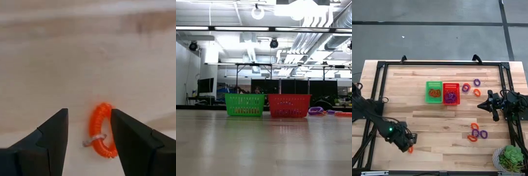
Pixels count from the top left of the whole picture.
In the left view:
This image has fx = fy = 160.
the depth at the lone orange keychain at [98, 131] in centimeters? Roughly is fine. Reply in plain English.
In this image, the depth of the lone orange keychain at [98, 131] is roughly 16 centimeters.
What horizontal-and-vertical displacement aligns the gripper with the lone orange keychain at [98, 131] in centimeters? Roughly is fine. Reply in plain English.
Lining up the fingers on the lone orange keychain at [98, 131] means moving them 1 centimeter right and 4 centimeters down.
